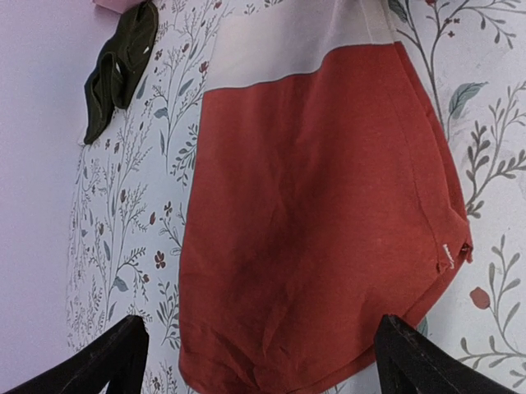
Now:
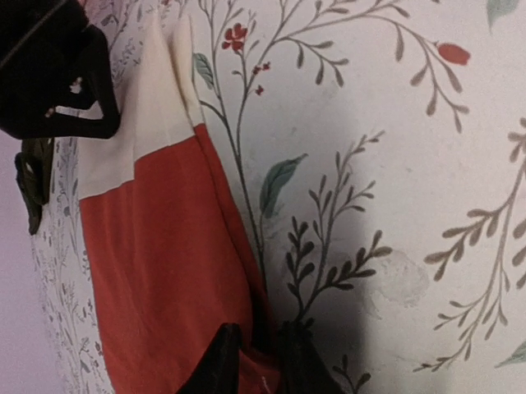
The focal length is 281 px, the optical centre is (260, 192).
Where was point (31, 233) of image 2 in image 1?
[86, 143]
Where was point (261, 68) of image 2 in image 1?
[452, 21]
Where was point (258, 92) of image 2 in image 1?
[450, 35]
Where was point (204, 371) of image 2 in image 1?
on the gripper
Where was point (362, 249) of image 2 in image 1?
[523, 151]
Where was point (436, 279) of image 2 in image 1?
out of view
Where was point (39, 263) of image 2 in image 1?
[86, 173]
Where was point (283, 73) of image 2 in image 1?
[470, 29]
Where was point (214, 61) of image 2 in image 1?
[408, 5]
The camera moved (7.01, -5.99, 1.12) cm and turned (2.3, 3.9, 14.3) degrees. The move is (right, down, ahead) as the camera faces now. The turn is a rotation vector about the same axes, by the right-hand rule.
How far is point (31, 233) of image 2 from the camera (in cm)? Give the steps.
Same point in image 1: (86, 143)
Lens distortion: too large to triangulate
Depth ~ 36.2 cm
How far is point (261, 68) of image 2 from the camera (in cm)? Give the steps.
Same point in image 1: (452, 21)
Lens distortion: too large to triangulate
Depth ~ 10.6 cm
